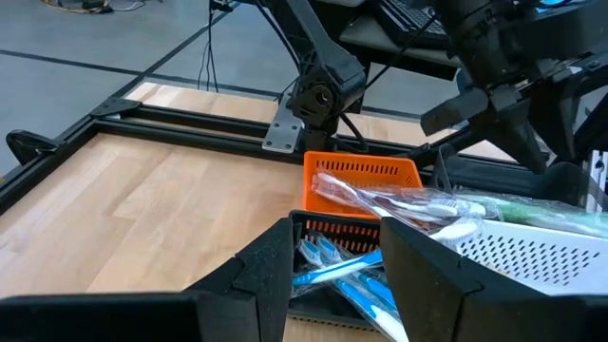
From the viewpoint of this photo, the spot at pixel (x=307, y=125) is 45 centimetres away.
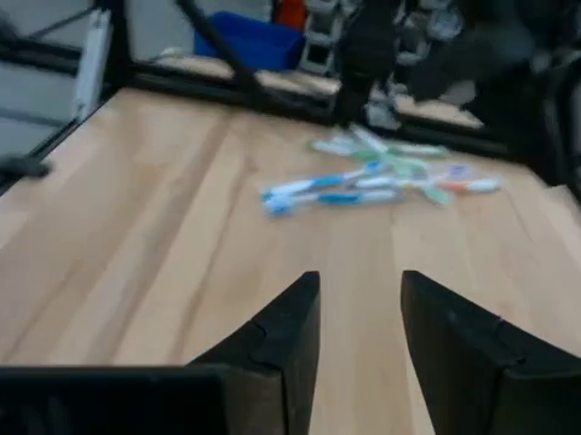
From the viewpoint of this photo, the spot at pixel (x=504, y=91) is 21 centimetres away.
